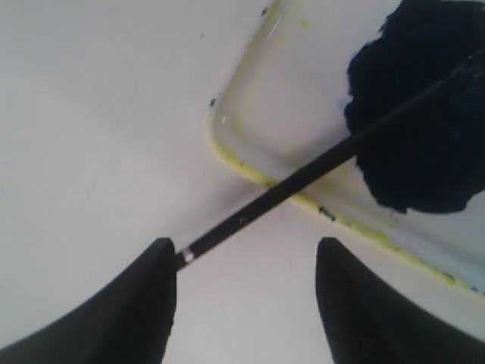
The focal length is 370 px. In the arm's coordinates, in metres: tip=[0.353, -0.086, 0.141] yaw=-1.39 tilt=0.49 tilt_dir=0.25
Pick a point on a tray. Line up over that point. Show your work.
Tray: at (276, 117)
Going straight down, the gripper lands at: (251, 238)
Error right in the picture ≈ 0.018 m
Error up in the picture ≈ 0.081 m
Picture right, in the arm's axes = (cos(yaw), sin(yaw)) = (cos(-1.39), sin(-1.39)) = (0.180, -0.984)
Picture up, in the arm's axes = (-sin(yaw), cos(yaw)) = (0.984, 0.180)
Move = error right * picture right + error up * picture up = 0.018 * (0.180, -0.984) + 0.081 * (0.984, 0.180) = (0.083, -0.003) m
Goal = tip + move = (0.353, -0.086) + (0.083, -0.003) = (0.436, -0.089) m
Length of the move = sqrt(0.083^2 + (-0.003)^2) = 0.083 m
Lined up before moving (within 0.02 m)? 0.083 >= 0.02, so no
